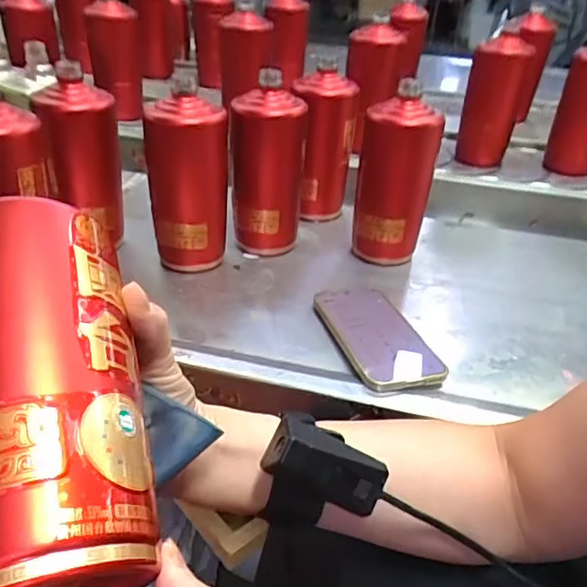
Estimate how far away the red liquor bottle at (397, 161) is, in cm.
62.8
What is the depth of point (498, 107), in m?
0.817
